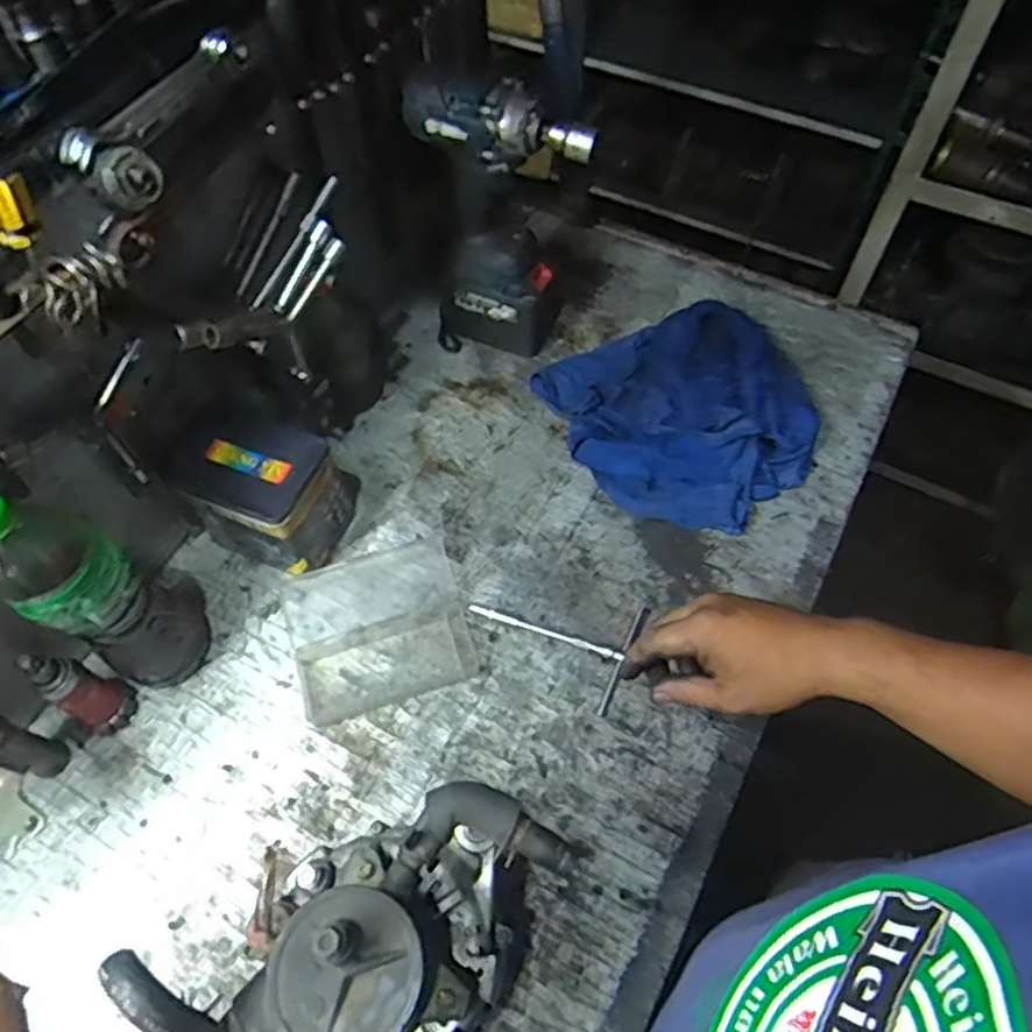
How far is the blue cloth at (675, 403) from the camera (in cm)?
80.7
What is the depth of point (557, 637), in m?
0.731
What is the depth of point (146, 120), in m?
0.495
